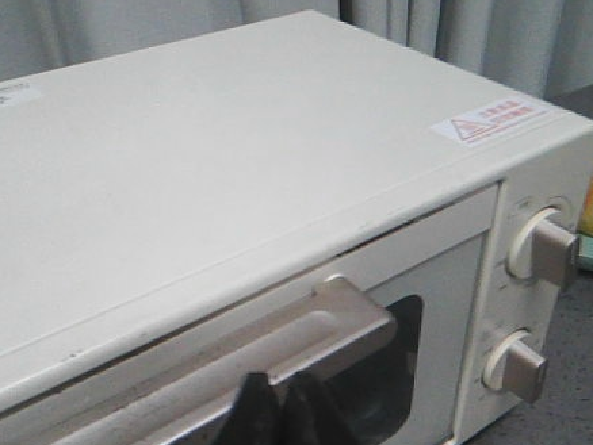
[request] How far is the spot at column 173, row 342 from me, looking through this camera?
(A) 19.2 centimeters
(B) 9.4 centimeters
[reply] (A)
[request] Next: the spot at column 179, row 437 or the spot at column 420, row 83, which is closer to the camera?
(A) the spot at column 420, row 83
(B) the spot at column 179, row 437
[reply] (B)
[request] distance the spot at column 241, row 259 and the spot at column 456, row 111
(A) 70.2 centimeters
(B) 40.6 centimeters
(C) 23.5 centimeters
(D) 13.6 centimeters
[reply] (D)
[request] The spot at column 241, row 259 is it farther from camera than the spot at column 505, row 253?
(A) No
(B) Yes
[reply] (A)
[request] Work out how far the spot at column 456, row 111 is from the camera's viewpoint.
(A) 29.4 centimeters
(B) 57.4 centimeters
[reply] (A)
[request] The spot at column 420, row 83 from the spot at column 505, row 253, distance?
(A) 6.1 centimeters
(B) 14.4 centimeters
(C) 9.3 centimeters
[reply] (C)
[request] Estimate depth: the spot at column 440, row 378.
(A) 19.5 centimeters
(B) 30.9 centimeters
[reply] (B)
